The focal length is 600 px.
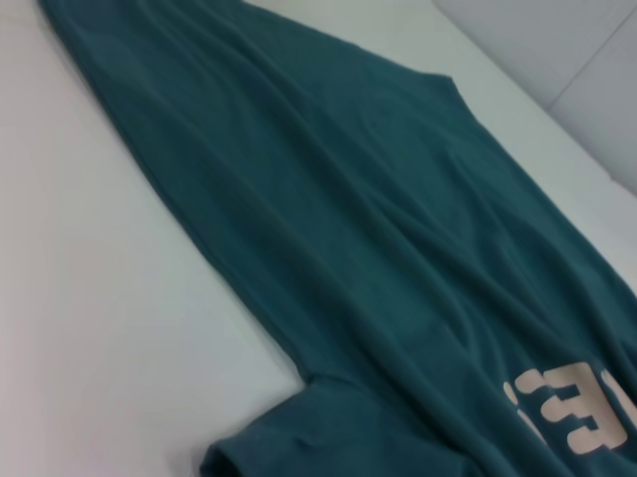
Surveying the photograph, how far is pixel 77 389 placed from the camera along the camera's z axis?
0.21m

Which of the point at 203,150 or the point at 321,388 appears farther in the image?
the point at 203,150

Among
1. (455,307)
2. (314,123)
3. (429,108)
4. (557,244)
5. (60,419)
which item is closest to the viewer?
(60,419)

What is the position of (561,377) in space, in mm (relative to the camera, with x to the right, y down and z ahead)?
(156, 84, 383)

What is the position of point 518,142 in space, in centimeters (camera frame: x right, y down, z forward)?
(26.5, -12.9, 78.4)

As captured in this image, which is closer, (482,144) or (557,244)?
(557,244)

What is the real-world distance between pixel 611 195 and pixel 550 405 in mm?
583

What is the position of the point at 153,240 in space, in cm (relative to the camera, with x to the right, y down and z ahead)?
(-7.4, -0.1, 28.4)

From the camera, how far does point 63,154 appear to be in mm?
295

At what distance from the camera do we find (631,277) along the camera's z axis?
2.033 ft

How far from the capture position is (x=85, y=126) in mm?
320

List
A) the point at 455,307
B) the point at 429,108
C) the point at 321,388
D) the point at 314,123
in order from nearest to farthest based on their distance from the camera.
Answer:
the point at 321,388
the point at 455,307
the point at 314,123
the point at 429,108

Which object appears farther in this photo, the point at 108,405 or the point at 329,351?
the point at 329,351

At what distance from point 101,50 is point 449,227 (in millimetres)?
275

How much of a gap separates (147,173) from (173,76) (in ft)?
0.40

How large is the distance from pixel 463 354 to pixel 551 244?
0.22 m

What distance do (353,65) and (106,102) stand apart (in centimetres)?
36.0

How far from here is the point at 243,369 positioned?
25.5 centimetres

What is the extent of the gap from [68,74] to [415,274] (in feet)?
0.78

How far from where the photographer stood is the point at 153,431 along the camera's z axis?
213 mm

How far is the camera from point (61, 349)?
0.22 metres

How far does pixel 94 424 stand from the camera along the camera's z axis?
20.4cm

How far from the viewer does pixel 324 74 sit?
57.7cm
